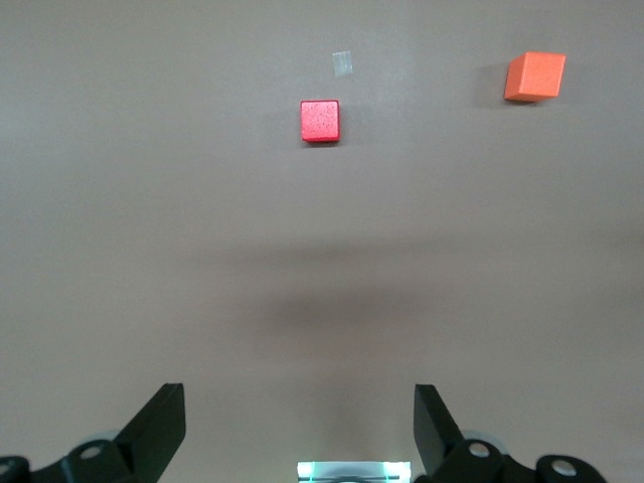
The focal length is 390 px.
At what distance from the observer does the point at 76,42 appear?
52.0 cm

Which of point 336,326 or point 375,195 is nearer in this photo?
point 375,195

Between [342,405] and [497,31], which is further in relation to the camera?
[342,405]

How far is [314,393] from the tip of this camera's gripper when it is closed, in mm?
511

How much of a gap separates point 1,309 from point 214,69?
1.670 feet

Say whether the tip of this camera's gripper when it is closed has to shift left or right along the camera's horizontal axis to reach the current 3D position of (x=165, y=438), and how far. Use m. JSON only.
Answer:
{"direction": "left", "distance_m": 0.045}

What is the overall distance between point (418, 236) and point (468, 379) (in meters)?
0.26

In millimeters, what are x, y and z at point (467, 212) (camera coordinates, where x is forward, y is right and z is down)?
(564, 206, -48)

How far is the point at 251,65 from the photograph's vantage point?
52.2 centimetres

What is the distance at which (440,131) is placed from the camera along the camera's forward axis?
1.763 ft

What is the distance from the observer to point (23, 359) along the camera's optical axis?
2.097 ft

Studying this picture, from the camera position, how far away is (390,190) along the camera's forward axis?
0.56 m

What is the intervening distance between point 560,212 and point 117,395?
2.495ft

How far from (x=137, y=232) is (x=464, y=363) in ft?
1.80

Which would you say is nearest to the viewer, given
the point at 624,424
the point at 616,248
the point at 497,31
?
the point at 497,31

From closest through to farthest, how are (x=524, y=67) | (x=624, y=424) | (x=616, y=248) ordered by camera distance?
(x=524, y=67) < (x=616, y=248) < (x=624, y=424)

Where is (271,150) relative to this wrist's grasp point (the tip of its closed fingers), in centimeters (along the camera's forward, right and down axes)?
(38.5, -6.6, -19.6)

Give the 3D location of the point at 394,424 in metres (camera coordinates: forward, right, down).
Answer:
(0.653, 0.117, 0.300)

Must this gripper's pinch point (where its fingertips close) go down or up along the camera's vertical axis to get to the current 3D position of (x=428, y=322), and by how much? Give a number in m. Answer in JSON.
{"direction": "down", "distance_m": 0.057}

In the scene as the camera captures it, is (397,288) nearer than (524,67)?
No

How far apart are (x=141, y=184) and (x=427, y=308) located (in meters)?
0.47

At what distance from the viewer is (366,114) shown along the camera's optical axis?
21.03 inches

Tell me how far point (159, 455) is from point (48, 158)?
1.917ft

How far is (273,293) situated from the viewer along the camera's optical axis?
0.60 m

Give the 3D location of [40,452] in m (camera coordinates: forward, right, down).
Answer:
(0.683, -0.502, 0.364)

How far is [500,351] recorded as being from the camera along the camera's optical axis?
24.26 inches

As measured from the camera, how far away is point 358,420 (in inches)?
25.67
